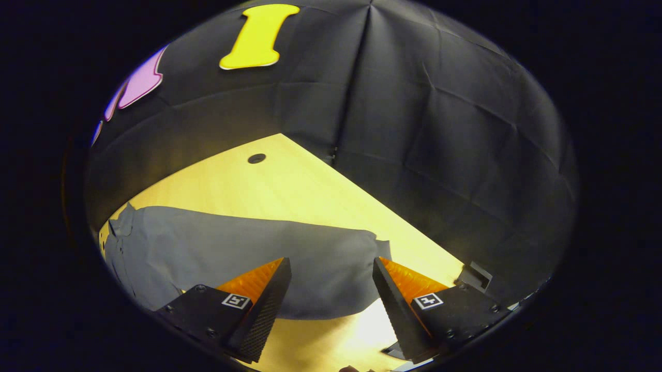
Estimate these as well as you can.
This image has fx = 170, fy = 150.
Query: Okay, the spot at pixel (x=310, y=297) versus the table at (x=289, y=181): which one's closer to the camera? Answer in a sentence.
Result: Looking at the spot at pixel (x=310, y=297) and the table at (x=289, y=181), what sits nearer the lens is the spot at pixel (x=310, y=297).
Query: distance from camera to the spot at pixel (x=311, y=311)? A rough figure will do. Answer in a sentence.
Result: The spot at pixel (x=311, y=311) appears at a camera distance of 161mm.
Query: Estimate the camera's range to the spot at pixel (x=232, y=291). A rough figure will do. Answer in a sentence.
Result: Judging by eye, the spot at pixel (x=232, y=291) is 75mm from the camera.
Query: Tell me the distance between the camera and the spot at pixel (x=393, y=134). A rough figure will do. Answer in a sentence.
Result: Judging by eye, the spot at pixel (x=393, y=134) is 534mm from the camera.
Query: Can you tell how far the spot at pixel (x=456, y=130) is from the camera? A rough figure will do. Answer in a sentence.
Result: The distance from the camera to the spot at pixel (x=456, y=130) is 397mm.
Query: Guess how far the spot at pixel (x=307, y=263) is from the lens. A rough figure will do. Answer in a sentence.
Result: From where the picture was taken, the spot at pixel (x=307, y=263) is about 223mm away.
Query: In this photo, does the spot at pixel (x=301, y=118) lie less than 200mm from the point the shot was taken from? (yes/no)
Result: No.
